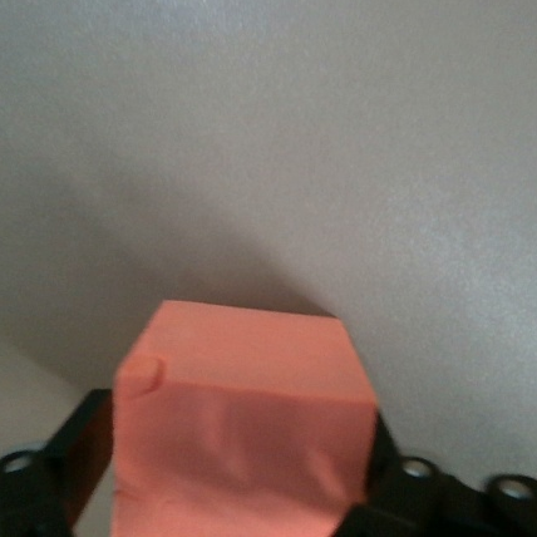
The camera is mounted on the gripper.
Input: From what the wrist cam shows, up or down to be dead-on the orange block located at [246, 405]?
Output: up
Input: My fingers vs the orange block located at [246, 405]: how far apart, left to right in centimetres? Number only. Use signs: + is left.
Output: -0.7
